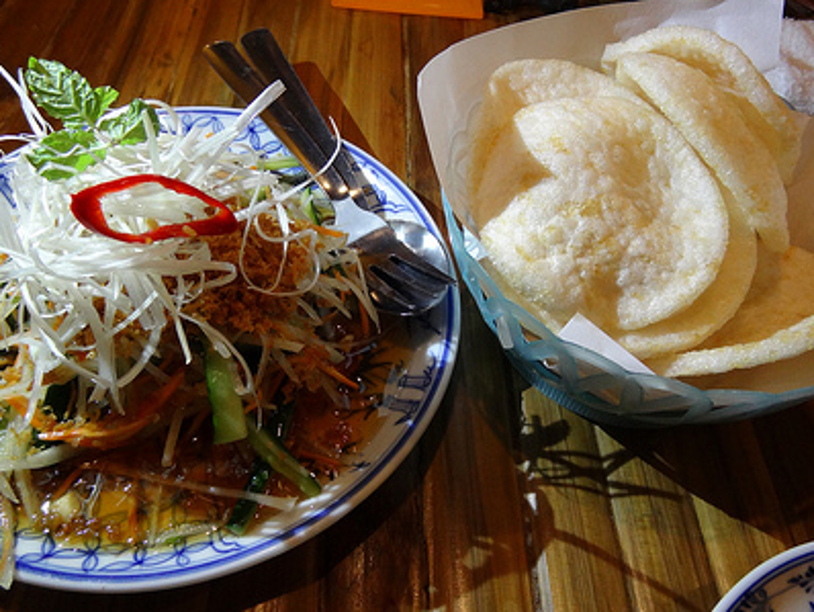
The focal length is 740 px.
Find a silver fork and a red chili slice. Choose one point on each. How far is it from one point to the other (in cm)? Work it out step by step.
Silver fork: at (342, 181), depth ≈ 35.5 cm
Red chili slice: at (164, 232), depth ≈ 28.3 cm
Gap across the image ≈ 6.8 cm
Depth gap = 35.5 - 28.3 = 7.2 cm
Total distance = √(gap across the image² + depth gap²) = √(6.8² + 7.2²) = 9.9 cm
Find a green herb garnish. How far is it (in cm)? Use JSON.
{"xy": [80, 119], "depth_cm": 30.0}
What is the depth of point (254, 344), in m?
0.300
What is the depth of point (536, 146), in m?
0.290
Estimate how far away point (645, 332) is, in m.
0.270
